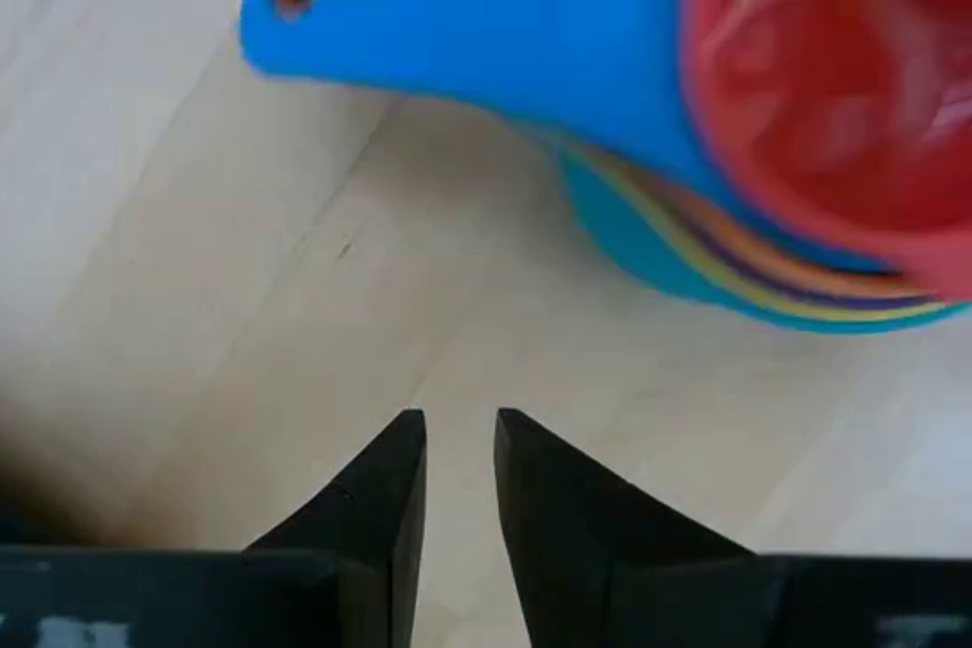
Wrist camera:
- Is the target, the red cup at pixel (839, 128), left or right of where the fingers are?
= right
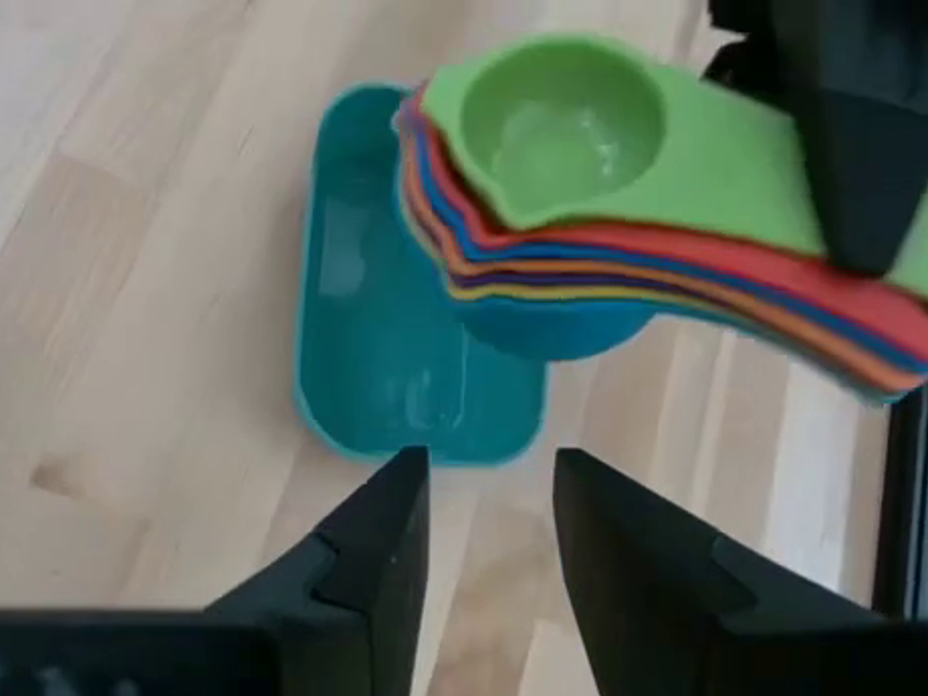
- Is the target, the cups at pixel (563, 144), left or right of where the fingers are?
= right
